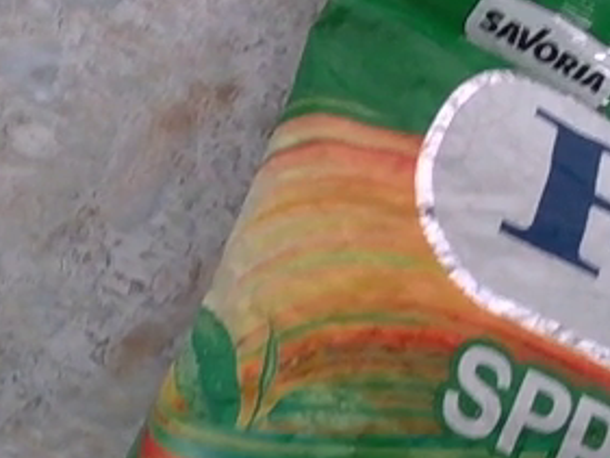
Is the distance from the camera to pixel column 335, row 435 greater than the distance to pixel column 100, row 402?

no

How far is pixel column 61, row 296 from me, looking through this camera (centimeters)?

11.9

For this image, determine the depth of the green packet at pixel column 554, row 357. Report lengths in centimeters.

9.9

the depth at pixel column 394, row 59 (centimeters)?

10.8

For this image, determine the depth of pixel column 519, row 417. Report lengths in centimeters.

9.7

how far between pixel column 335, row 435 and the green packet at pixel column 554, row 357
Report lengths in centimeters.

2.8

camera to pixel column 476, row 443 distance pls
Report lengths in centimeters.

9.6

